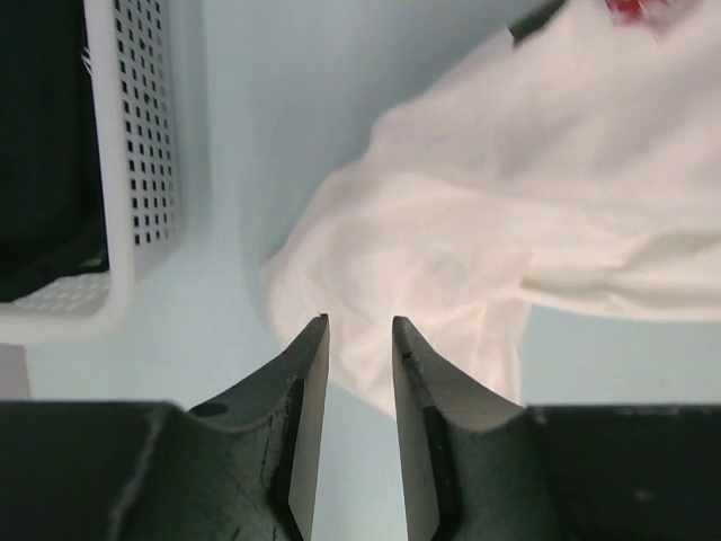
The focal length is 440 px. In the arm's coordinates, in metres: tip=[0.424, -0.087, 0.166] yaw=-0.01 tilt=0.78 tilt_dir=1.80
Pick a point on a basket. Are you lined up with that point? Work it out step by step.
Basket: at (128, 40)
Going straight down, the gripper lands at: (411, 273)
Error right in the image ~ -0.150 m
Error up in the image ~ 0.136 m
Image right, in the arm's axes = (cos(yaw), sin(yaw)) = (cos(-0.01), sin(-0.01)) = (1.000, -0.010)
Image up, in the arm's axes = (-sin(yaw), cos(yaw)) = (0.010, 1.000)
Move = error right * image right + error up * image up = -0.150 * (1.000, -0.010) + 0.136 * (0.010, 1.000) = (-0.149, 0.138) m
New position = tip + move = (0.424, -0.087) + (-0.149, 0.138) = (0.275, 0.051) m
Distance to move = sqrt((-0.149)**2 + 0.138**2) = 0.203 m
Lined up (within 0.02 m)? 0.203 >= 0.02, so no
